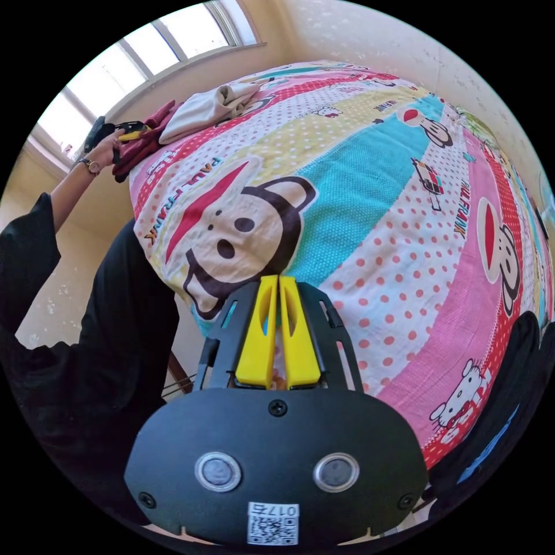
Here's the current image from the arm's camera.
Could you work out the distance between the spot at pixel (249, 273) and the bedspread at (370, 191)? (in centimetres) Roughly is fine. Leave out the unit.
15

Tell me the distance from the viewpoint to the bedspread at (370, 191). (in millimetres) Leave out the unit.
134

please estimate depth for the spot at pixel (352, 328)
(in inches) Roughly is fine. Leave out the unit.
4

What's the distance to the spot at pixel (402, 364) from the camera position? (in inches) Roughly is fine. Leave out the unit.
4

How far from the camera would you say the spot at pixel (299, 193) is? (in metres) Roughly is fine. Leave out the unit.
0.14

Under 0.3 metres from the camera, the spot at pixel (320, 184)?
Yes.

